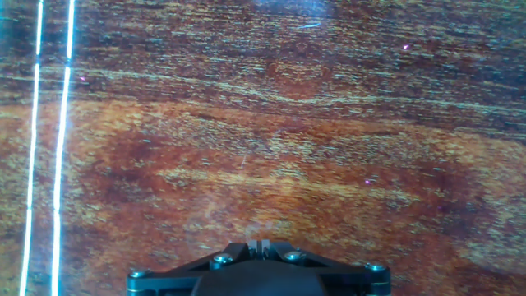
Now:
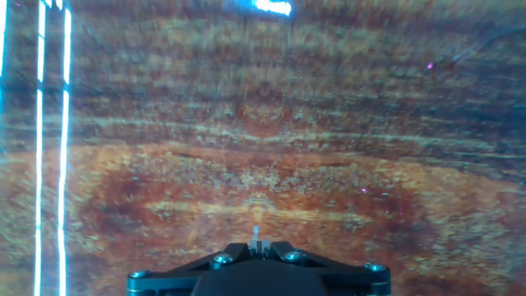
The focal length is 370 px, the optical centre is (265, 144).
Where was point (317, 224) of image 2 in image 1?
[356, 201]
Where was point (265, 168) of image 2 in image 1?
[298, 135]
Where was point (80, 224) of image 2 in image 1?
[81, 190]
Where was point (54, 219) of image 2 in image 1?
[50, 184]
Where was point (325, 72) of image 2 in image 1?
[373, 25]
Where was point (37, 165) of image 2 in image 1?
[32, 122]
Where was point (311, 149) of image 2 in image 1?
[353, 114]
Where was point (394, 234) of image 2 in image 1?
[444, 216]
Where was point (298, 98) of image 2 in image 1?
[341, 53]
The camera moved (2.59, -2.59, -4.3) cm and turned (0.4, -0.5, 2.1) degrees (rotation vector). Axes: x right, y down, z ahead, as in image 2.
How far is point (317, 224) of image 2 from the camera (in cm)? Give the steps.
In image 1: (356, 201)
Lens distortion: small
Corrected for the turn = (356, 201) rotated by (-0.4, 0.5, -2.1) degrees = (362, 200)
Parallax in x = 362 − 317 = 45 px
Pixels from centre = 362 − 265 = 97 px
Depth = (focal length × move right − pixels from centre × move ahead) / parallax = (370 × 2.59 − 97 × (-4.3)) / 45 = (958.3 − (-417.1)) / 45 = 1375.4 / 45 = 30.6 cm
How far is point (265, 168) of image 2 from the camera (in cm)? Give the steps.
In image 1: (298, 135)
Lens distortion: small
Corrected for the turn = (298, 135) rotated by (-0.4, 0.5, -2.1) degrees = (301, 136)
Parallax in x = 301 − 265 = 36 px
Pixels from centre = 301 − 265 = 36 px
Depth = (focal length × move right − pixels from centre × move ahead) / parallax = (370 × 2.59 − 36 × (-4.3)) / 36 = (958.3 − (-154.8)) / 36 = 1113.1 / 36 = 30.9 cm
